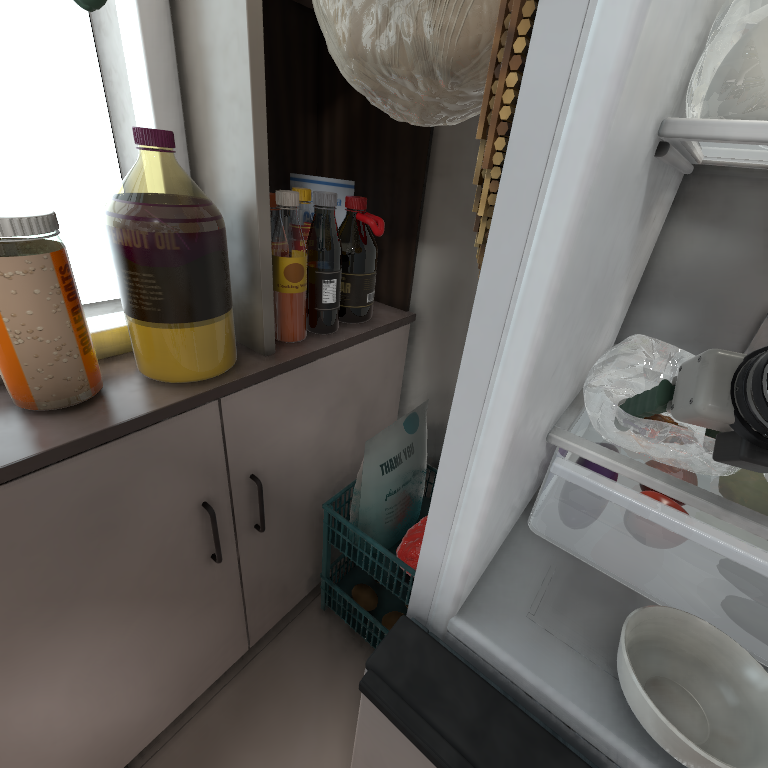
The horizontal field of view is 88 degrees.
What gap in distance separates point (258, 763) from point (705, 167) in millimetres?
1326

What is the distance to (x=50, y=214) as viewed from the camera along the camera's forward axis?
1.557ft

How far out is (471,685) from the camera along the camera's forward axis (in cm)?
36.4

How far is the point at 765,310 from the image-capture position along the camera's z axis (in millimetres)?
524

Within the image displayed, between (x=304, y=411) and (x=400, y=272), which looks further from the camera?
(x=400, y=272)

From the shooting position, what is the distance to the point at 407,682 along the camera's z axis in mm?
361

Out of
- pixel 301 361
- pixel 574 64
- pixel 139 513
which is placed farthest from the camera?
pixel 301 361

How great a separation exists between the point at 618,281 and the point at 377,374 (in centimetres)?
65.2

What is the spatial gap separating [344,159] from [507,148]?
91.9 centimetres

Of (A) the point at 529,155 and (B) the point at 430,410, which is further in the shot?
(B) the point at 430,410

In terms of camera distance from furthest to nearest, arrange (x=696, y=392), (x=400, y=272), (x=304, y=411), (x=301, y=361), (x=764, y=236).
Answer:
1. (x=400, y=272)
2. (x=304, y=411)
3. (x=301, y=361)
4. (x=764, y=236)
5. (x=696, y=392)

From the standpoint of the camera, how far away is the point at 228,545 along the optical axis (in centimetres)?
80.1

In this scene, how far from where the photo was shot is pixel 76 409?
55.1 centimetres

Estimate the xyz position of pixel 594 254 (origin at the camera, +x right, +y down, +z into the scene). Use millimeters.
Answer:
(143, -88, 270)

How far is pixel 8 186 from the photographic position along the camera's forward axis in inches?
28.47

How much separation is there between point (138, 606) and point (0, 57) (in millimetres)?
944

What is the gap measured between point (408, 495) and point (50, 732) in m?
0.732

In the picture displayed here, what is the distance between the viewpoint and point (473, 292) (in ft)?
3.037

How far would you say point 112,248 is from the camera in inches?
21.42

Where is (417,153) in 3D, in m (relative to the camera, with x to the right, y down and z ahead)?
(0.074, -0.511, 0.884)

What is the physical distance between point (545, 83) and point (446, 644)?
0.457 metres

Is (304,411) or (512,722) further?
(304,411)

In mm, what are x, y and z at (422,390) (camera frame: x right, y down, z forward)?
(108, 18, 1119)
